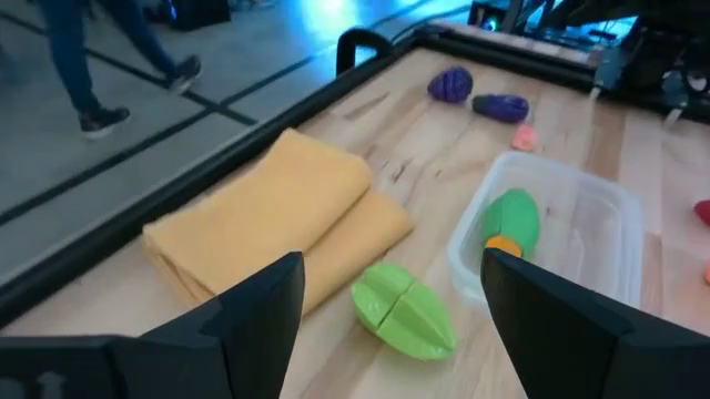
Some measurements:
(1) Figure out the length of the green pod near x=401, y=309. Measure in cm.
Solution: 7.8 centimetres
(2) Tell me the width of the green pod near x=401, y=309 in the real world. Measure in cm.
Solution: 4.6 centimetres
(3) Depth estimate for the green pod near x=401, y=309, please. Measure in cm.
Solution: 23.7 centimetres
